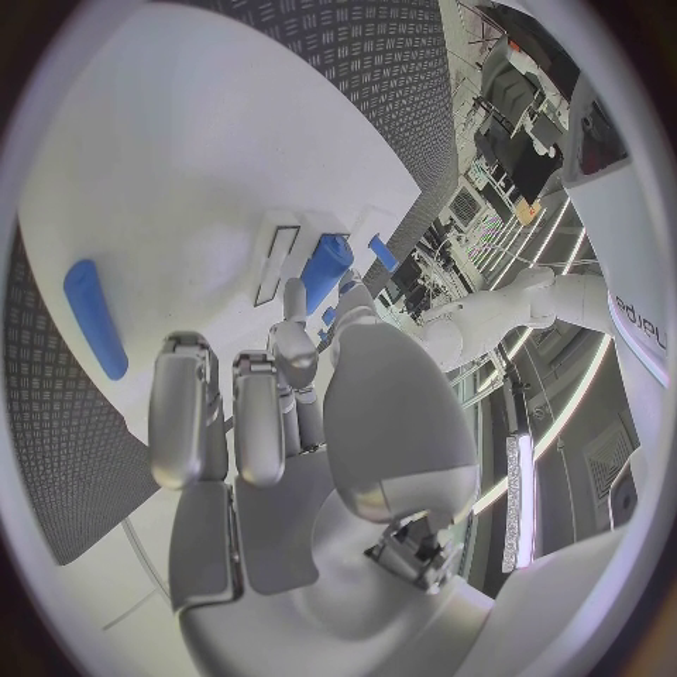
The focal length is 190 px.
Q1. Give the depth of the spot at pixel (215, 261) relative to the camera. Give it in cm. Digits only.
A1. 9.0

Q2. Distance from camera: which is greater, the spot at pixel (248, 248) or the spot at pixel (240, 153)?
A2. spot at pixel (248, 248)

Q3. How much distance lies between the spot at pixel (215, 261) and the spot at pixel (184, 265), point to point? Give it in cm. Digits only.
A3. 1.8

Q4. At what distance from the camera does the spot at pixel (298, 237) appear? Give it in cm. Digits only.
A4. 11.7

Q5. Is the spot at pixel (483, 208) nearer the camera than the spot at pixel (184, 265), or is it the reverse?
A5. spot at pixel (184, 265)

